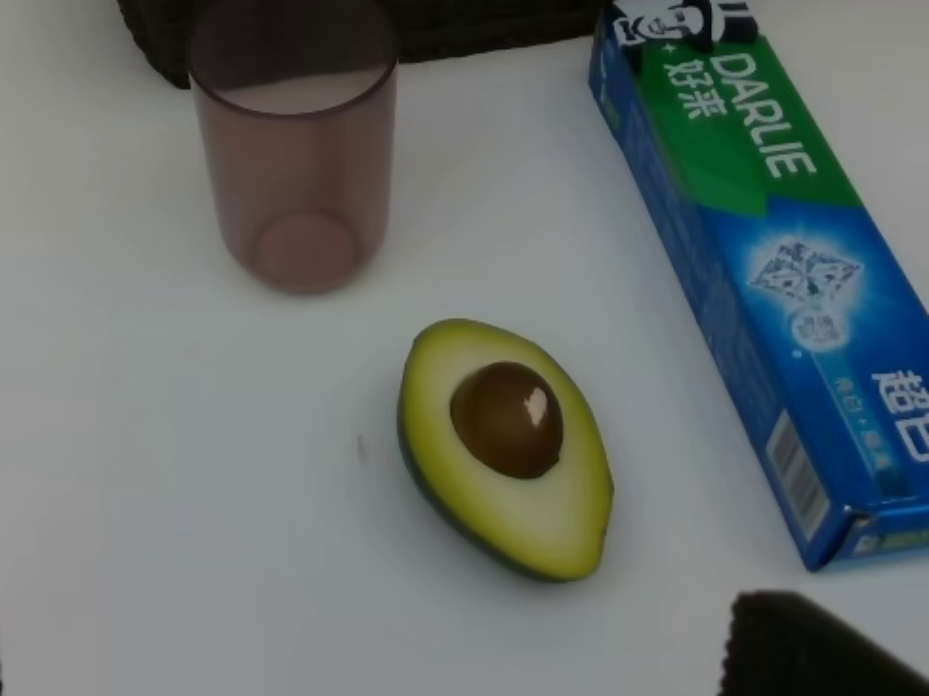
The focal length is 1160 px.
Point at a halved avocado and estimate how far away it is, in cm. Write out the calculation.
Location: (508, 475)
Edges: (441, 322), (570, 579)
Apparent size = √((570 - 441)² + (579 - 322)²) = 288 px
Actual size ≈ 8.7 cm
Distance = focal length · actual size / apparent size = 1160 · 8.7 / 288 = 35.0 cm
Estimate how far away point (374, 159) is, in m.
0.383
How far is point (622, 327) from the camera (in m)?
0.418
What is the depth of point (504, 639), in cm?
35.5
